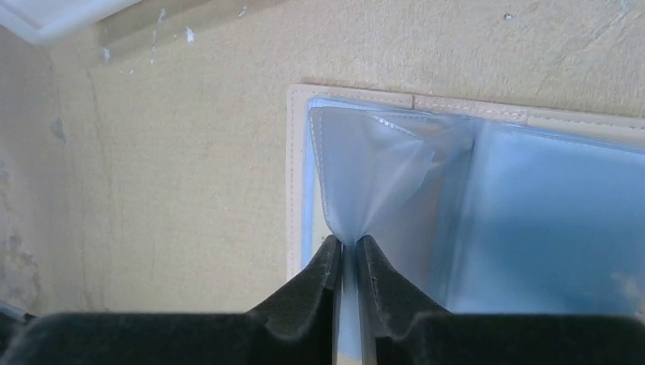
Work out how far the surface at column 193, row 281 is from the surface at column 235, row 223.
6.1 cm.

Find the distance between the surface at column 399, row 229 and the camera.
15.2 cm.

Please report the distance between the lens and the surface at column 235, row 223.
22.8 cm.

